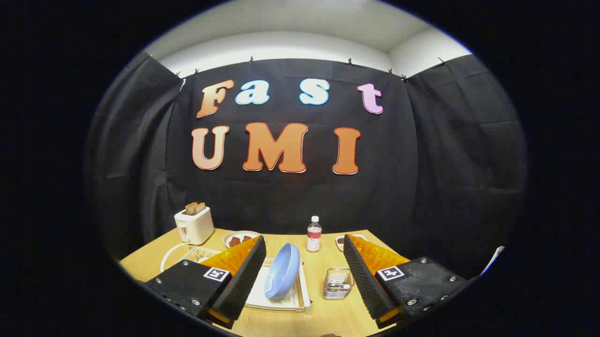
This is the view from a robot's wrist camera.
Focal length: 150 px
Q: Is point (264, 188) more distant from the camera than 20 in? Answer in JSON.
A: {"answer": true}
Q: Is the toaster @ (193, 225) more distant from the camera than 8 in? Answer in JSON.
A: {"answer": true}
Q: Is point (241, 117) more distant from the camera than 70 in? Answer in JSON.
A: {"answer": false}
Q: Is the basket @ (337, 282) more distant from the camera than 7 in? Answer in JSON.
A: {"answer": true}
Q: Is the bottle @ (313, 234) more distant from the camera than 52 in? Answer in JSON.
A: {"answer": false}
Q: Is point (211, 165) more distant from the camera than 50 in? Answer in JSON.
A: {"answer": false}
